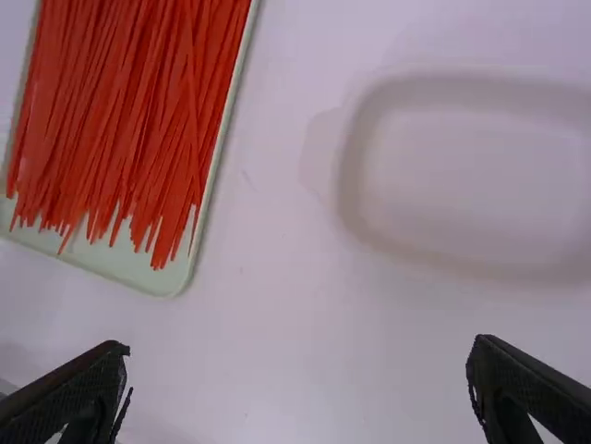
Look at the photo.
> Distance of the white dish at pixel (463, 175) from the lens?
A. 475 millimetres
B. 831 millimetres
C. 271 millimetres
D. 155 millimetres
C
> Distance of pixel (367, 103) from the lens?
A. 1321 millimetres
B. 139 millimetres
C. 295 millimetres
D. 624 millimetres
C
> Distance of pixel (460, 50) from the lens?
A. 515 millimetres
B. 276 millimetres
B
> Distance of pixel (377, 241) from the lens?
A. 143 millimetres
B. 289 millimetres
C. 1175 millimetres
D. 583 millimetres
B
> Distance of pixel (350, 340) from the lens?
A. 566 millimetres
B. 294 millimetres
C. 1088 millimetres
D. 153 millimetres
B
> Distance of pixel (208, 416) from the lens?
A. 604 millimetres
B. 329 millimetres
B
